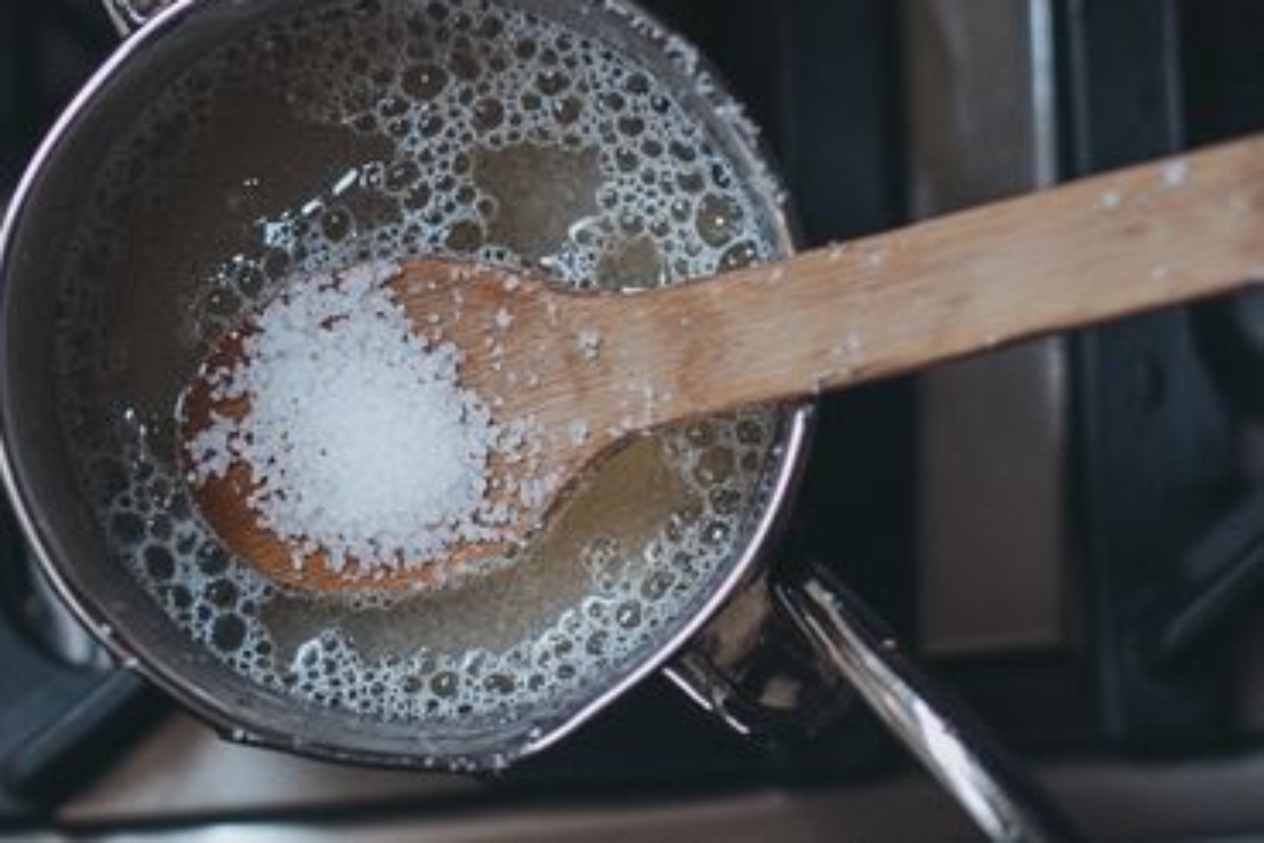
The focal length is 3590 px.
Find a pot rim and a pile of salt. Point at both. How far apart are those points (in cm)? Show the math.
Pot rim: at (203, 693), depth ~ 59.0 cm
Pile of salt: at (354, 430), depth ~ 60.7 cm
Gap across the image ~ 4.8 cm
Depth gap = 60.7 - 59.0 = 1.7 cm
Straight-line distance = sqrt(gap across the image**2 + depth gap**2) = sqrt(4.8**2 + 1.7**2) = 5.1 cm
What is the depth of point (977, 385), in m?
0.663
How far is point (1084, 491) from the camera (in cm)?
65.1
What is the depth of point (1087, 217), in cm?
53.3
